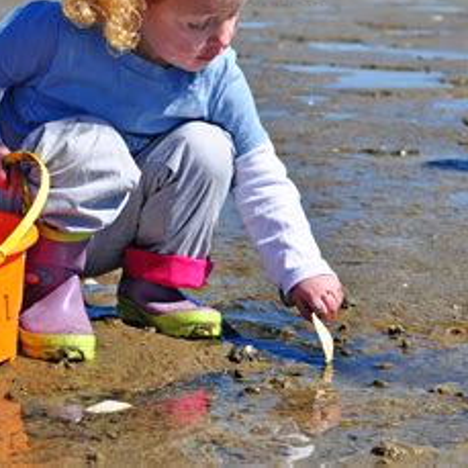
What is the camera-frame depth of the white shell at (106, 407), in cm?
284.2
